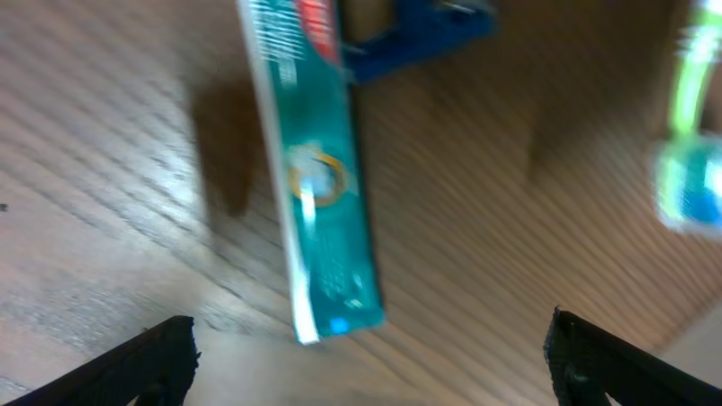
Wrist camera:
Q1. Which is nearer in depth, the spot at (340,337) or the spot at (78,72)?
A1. The spot at (78,72).

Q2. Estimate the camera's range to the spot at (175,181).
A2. 11.3 centimeters.

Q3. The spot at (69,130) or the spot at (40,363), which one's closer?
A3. The spot at (69,130).

